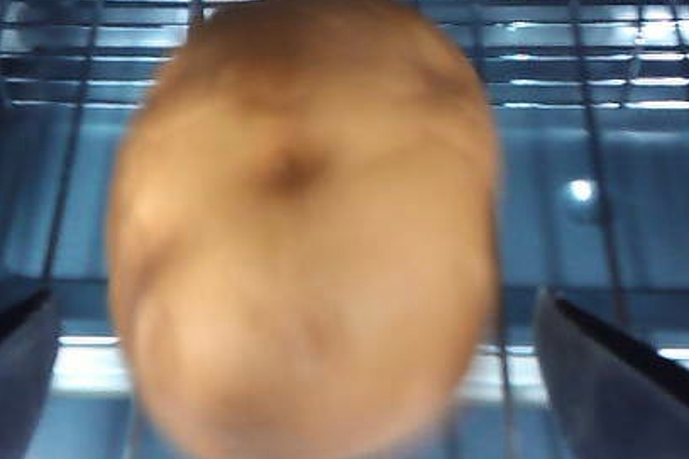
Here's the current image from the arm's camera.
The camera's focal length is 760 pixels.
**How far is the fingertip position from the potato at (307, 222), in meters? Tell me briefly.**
The distance from the fingertips to the potato at (307, 222) is 0.03 meters.

